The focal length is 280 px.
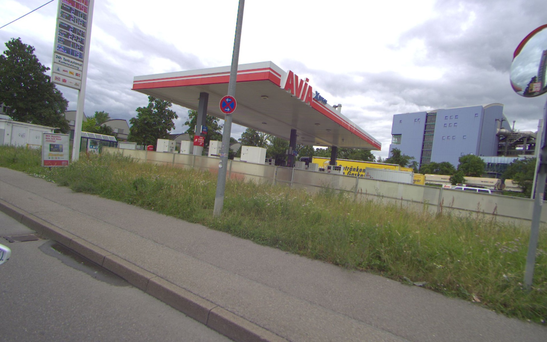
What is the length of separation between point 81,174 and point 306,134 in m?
20.1

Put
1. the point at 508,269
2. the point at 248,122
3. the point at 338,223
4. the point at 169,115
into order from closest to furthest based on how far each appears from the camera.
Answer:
the point at 508,269 → the point at 338,223 → the point at 248,122 → the point at 169,115

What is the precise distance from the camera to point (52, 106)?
40891 millimetres

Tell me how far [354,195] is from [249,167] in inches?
219

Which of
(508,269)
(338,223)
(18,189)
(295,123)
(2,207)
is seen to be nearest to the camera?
(508,269)

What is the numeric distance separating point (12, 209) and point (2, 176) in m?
5.84

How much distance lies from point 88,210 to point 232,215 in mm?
3258

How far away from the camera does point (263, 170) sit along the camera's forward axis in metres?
13.4

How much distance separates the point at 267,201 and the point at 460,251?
147 inches

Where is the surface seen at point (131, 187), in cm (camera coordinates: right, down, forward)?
(-406, 23, 796)

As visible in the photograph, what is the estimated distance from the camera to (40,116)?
1583 inches

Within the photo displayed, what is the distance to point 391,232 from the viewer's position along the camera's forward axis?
4.94 m

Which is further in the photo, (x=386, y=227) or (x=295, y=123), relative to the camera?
(x=295, y=123)

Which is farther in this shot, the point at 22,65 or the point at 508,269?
the point at 22,65

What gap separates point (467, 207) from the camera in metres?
7.99

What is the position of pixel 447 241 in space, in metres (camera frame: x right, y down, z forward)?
(2.97, 1.04, 4.85)

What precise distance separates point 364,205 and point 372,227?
7.03 feet

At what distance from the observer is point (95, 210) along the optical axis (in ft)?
20.9

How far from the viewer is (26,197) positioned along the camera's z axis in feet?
22.7

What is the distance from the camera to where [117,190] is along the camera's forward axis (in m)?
7.86

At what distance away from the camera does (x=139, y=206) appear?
23.1 feet

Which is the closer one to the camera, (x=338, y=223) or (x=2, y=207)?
(x=338, y=223)

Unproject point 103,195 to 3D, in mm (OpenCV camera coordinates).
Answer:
(-4833, 457, 7919)
